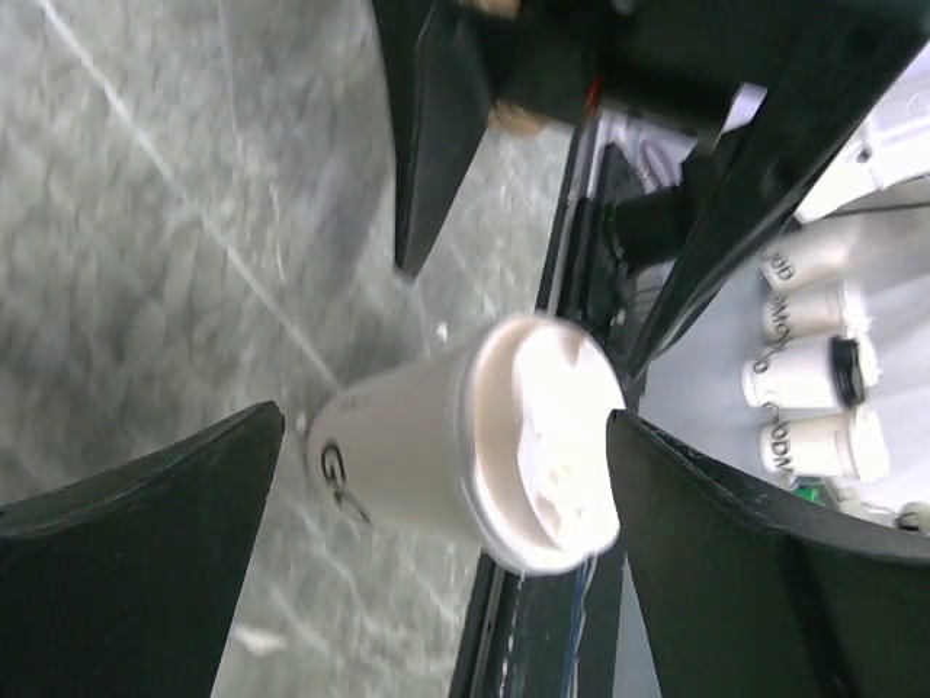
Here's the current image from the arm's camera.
the white cup at x=840, y=444 vs the white-lidded takeout coffee cup at x=831, y=306, which is further away
a. the white-lidded takeout coffee cup
b. the white cup
a. the white-lidded takeout coffee cup
width check, the white cup at x=840, y=444 vs 4cm: is it wider
a. Yes
b. No
a. Yes
Estimate the distance that separates the white cup at x=840, y=444 and the white-lidded takeout coffee cup at x=831, y=306.
a. 32.6cm
b. 21.8cm
b. 21.8cm
